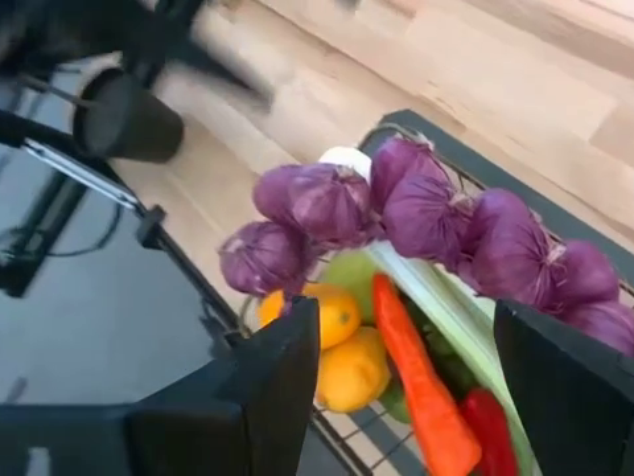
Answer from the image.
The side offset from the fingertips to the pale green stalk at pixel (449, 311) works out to four centimetres right.
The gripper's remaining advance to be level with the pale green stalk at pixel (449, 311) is fifteen centimetres.
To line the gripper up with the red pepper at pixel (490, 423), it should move seven centimetres right and sixteen centimetres down.
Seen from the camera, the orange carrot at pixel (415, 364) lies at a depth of twenty-nine centimetres.
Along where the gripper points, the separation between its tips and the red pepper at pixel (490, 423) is thirteen centimetres.
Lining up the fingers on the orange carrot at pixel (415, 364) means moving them two centimetres right and twelve centimetres down.
